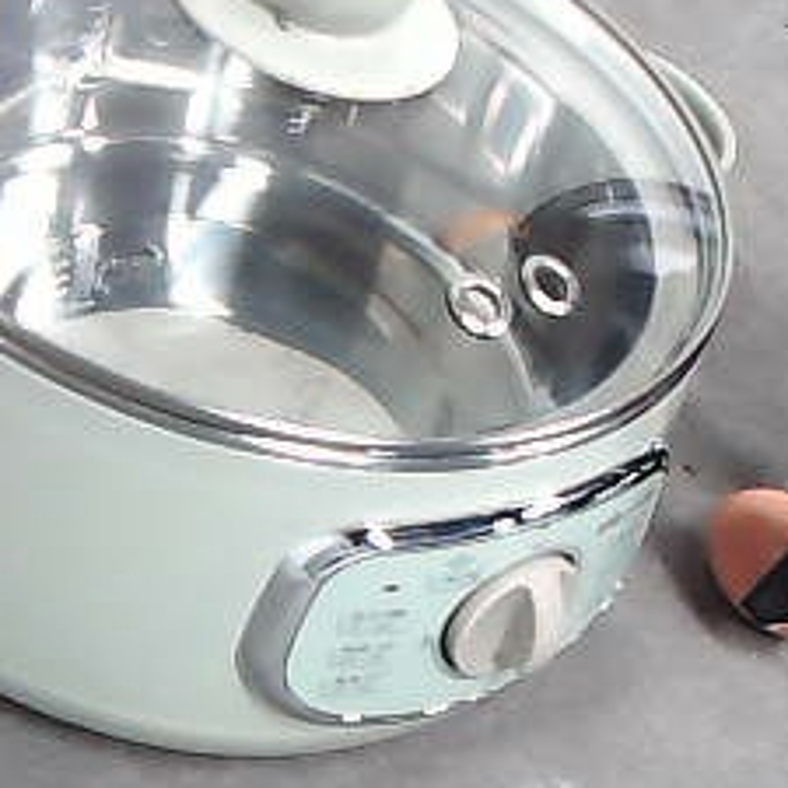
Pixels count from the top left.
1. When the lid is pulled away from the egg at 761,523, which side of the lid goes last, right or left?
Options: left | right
right
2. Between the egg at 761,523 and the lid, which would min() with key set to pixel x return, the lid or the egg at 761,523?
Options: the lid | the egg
the lid
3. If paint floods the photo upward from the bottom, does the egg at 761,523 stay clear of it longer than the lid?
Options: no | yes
no
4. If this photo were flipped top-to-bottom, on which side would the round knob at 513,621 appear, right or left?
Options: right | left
right
